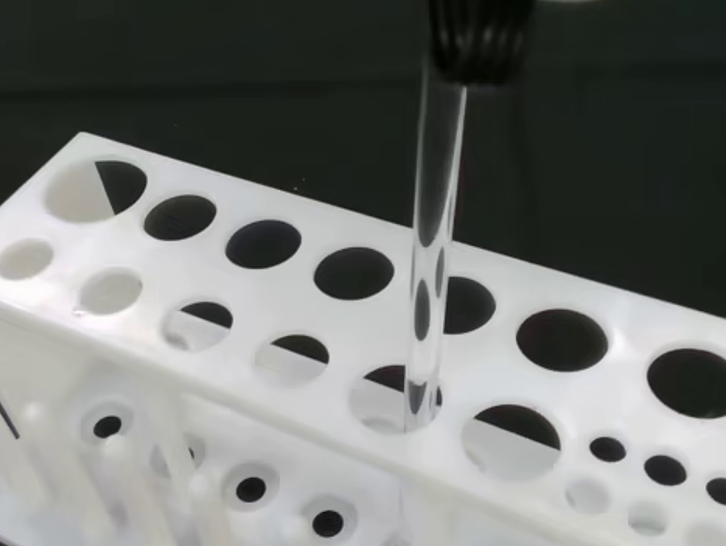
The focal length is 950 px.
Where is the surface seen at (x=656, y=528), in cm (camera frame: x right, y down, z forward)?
(6.0, 5.2, 19.6)

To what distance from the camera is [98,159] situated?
0.295 metres

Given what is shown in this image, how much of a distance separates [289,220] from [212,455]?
0.093 meters

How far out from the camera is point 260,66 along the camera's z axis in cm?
47.4

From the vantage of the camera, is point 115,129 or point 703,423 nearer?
point 703,423

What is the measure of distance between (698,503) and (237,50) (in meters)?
0.355

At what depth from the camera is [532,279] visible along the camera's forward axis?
24.4cm

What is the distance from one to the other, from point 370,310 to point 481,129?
0.207 metres

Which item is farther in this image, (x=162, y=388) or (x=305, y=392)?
(x=162, y=388)

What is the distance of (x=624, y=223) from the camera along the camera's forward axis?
38.2cm

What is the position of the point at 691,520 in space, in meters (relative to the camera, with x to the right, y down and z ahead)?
(0.067, 0.050, 0.196)

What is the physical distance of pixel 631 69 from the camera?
0.450 metres

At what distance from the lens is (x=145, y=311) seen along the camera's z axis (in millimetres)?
247

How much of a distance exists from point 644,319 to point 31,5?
0.423 meters

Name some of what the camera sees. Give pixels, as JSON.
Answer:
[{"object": "clear glass rod", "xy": [436, 229]}, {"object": "white test tube rack", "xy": [300, 381]}]

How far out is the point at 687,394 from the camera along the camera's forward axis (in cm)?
32.6

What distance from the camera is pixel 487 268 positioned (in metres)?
0.248

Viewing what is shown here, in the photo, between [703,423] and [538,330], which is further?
[538,330]
